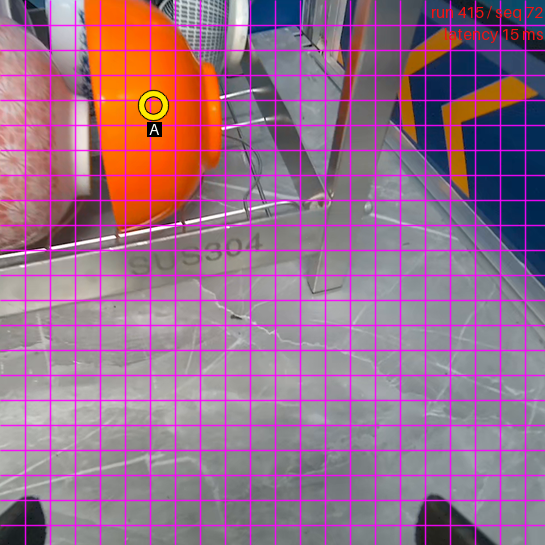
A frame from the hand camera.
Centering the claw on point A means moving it 3.4 cm to the left and 8.5 cm up.
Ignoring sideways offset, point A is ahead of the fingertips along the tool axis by 11.7 cm.
